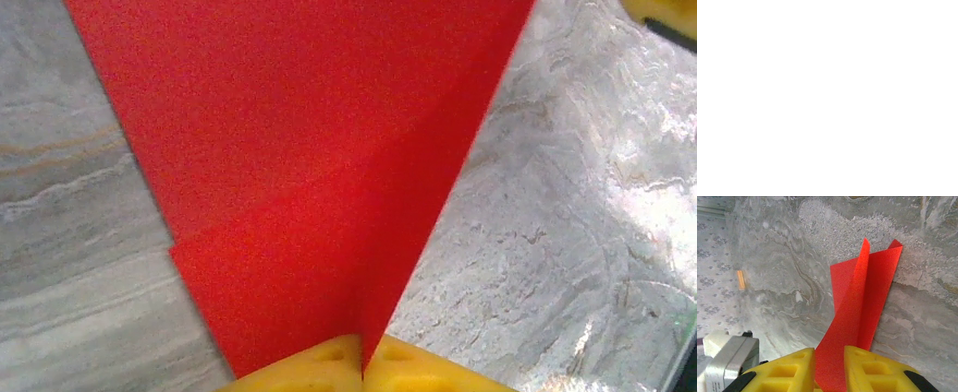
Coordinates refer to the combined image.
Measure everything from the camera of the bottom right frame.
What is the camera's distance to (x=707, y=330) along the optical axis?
2.037 feet

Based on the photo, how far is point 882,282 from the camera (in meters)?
0.127

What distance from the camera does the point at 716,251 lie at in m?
0.663

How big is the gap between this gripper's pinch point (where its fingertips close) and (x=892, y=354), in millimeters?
69

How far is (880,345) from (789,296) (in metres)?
0.178

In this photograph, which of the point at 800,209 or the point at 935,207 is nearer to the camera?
the point at 935,207

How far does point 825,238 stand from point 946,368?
6.26 inches

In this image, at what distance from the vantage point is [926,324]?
11.0 cm

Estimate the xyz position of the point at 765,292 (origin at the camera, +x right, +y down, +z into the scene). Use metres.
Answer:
(-0.146, -0.004, 0.373)

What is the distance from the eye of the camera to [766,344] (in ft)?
1.397

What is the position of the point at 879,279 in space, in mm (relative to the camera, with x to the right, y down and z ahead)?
(42, -12, 129)

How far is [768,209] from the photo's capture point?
0.299m

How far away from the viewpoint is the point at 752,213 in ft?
1.245

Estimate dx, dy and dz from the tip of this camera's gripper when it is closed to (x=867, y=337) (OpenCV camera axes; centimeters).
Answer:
(3.5, 0.4, 5.1)

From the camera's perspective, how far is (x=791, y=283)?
261 millimetres

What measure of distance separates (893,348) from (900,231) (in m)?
0.093

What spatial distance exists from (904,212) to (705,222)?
806 millimetres

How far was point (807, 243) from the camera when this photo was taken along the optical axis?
8.31 inches

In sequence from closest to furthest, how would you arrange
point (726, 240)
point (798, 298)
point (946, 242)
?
point (946, 242)
point (798, 298)
point (726, 240)

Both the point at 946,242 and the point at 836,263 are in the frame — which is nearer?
the point at 946,242

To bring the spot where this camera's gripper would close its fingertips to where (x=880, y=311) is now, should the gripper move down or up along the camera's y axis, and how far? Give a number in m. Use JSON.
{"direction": "up", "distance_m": 0.021}

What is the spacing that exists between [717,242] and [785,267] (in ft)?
1.916

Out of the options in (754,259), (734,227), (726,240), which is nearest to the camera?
(754,259)

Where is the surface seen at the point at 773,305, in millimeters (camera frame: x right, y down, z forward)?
(-117, 24, 342)

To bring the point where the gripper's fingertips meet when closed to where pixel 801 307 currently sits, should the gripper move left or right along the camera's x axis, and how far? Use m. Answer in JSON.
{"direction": "left", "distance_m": 0.041}

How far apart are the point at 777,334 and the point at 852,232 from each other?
0.907 feet

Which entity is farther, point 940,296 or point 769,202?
point 769,202
